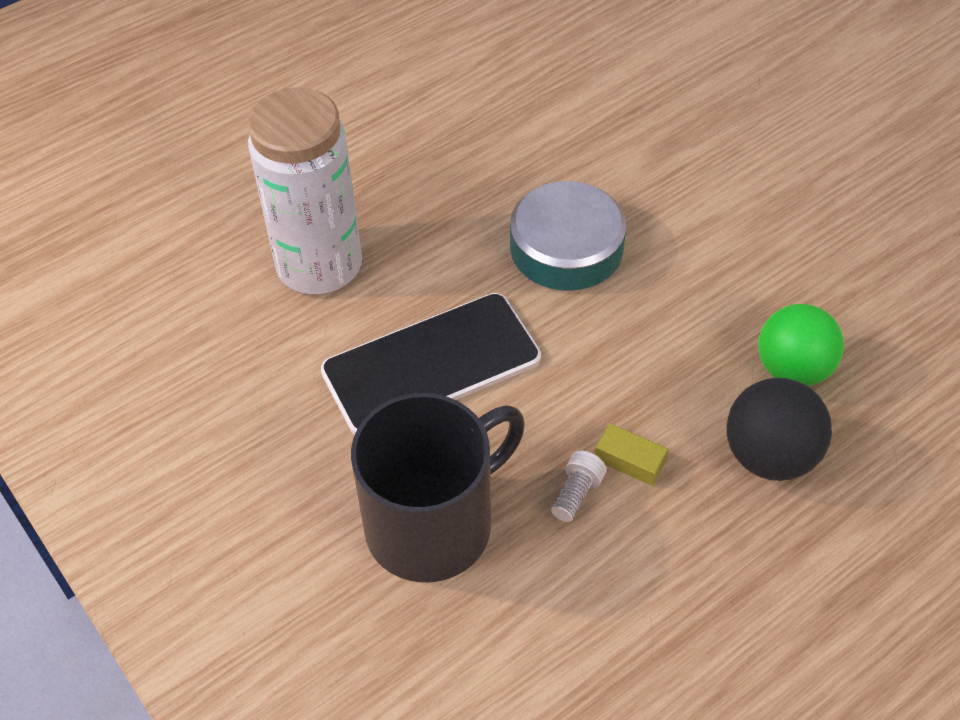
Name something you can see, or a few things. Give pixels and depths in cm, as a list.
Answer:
- ball [801, 344]: 85.3 cm
- phone [433, 358]: 90.4 cm

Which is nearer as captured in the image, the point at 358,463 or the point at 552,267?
the point at 358,463

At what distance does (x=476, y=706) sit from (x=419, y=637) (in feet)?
0.184

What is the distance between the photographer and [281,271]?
937 mm

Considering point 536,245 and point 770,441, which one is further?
point 536,245

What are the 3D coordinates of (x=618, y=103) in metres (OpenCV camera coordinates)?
(0.114, -0.212, 1.063)

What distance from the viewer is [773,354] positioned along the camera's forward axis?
0.865 meters

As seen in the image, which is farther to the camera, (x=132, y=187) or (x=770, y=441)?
(x=132, y=187)

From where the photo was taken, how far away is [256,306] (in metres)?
0.944

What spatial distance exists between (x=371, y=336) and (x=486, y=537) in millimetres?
188

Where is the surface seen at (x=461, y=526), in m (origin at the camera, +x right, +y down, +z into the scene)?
(-0.011, 0.099, 0.768)

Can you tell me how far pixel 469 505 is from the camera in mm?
756

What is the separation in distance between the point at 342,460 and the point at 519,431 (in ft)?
0.421

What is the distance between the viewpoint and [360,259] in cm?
95.3

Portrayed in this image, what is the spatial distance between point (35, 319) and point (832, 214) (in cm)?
60.2

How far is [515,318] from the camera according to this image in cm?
92.3

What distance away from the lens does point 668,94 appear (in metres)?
1.069

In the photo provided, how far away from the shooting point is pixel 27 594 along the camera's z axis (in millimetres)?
1834
